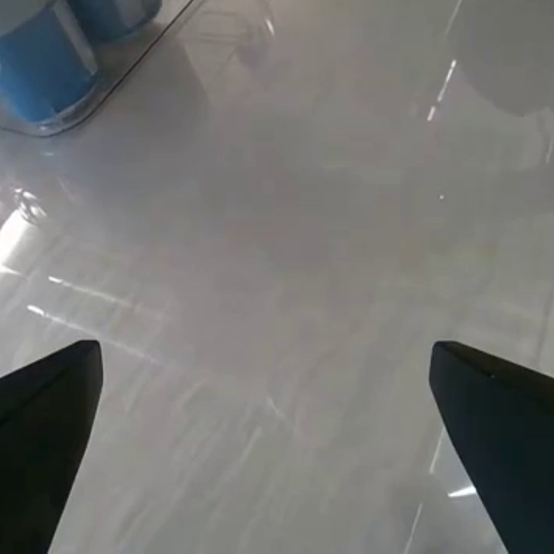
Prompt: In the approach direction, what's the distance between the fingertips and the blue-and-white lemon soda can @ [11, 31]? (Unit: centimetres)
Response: 18.2 centimetres

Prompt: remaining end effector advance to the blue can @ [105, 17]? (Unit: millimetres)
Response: 229 millimetres

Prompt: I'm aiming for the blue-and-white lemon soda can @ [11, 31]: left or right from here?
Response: left

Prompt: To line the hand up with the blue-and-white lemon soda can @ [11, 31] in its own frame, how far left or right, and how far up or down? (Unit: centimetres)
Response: 12.0 centimetres to the left / 8.5 centimetres up

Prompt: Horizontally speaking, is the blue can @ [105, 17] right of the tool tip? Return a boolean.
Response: false

